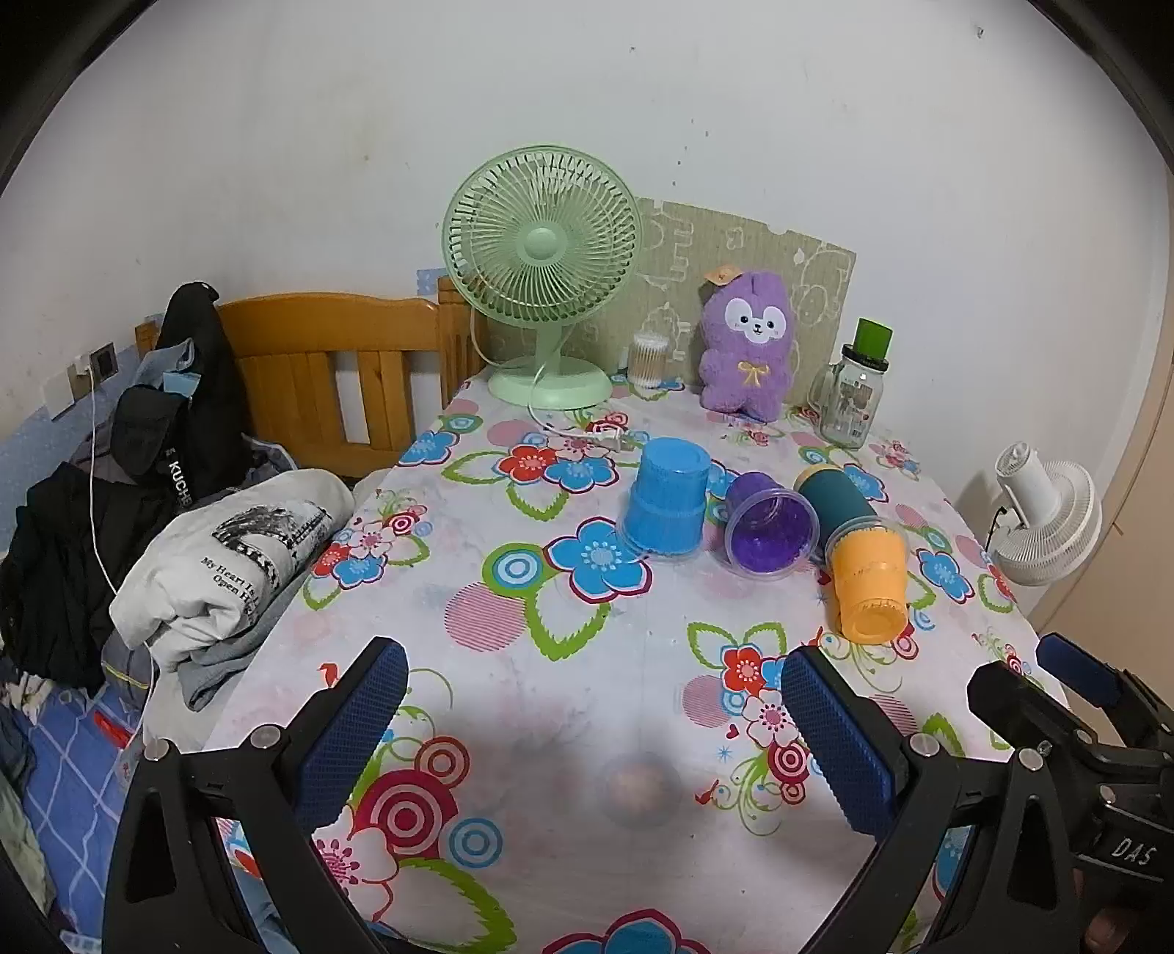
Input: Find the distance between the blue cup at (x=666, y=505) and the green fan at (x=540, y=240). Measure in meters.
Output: 0.303 m
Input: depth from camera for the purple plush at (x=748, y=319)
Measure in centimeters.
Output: 56.4 cm
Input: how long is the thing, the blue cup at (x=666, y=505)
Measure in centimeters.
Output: 9.1 cm
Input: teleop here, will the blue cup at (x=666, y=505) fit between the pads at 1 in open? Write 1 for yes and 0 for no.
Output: 0
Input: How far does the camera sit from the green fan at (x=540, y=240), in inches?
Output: 15.9 in
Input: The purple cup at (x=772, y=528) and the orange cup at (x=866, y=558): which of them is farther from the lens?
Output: the purple cup
